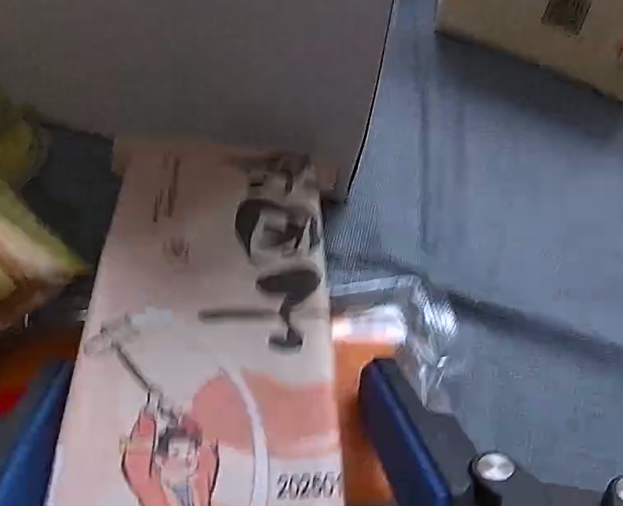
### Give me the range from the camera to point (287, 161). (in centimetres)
14.5cm, roughly.

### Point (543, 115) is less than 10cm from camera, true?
no

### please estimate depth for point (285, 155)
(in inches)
Roughly 5.8in from the viewpoint.

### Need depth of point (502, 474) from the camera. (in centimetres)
It's roughly 7.7cm from the lens.

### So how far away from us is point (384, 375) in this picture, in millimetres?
Estimated at 109mm.

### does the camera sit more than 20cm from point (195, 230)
no

